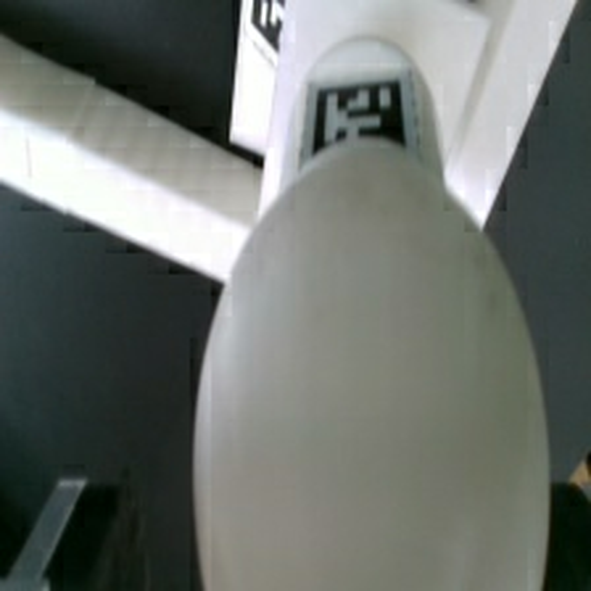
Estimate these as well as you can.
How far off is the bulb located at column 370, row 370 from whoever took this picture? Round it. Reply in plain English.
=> Relative to the camera, the bulb located at column 370, row 370 sits at a depth of 7 centimetres.
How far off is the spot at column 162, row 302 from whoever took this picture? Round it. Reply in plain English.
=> Relative to the camera, the spot at column 162, row 302 sits at a depth of 24 centimetres.
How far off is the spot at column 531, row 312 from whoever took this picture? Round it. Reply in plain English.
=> Relative to the camera, the spot at column 531, row 312 sits at a depth of 24 centimetres.
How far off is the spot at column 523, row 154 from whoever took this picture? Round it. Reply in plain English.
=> Relative to the camera, the spot at column 523, row 154 sits at a depth of 20 centimetres.
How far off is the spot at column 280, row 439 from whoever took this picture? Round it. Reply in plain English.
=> Relative to the camera, the spot at column 280, row 439 sits at a depth of 6 centimetres.
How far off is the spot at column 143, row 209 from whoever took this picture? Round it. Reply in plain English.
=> Relative to the camera, the spot at column 143, row 209 sits at a depth of 18 centimetres.
